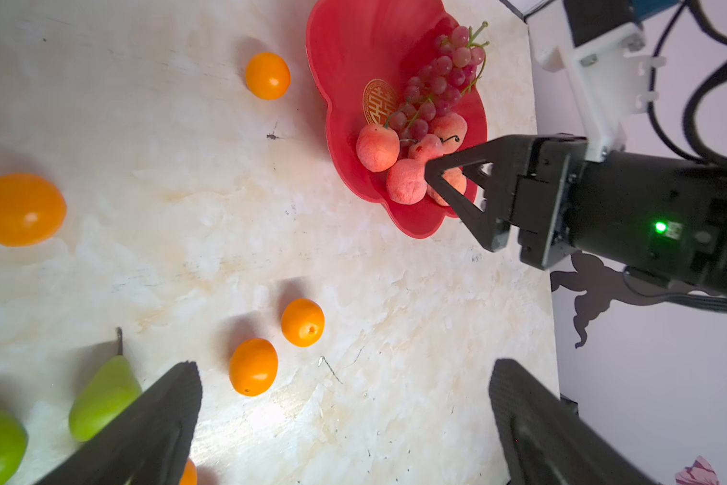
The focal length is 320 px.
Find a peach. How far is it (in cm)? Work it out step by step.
Location: (378, 139)
Endpoints: (356, 147), (399, 147)
Size in the image = 399 - 356 = 43 px
Real size ≈ 4.0 cm
Distance from the camera = focal length · real size / size in the image = 320 · 4.0 / 43 = 29.8 cm
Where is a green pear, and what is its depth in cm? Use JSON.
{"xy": [111, 389], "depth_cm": 16.4}
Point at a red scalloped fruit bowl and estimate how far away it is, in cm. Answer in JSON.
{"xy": [374, 25], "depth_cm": 33.7}
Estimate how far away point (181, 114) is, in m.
0.219
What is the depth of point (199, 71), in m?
0.229
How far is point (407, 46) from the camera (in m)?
0.368
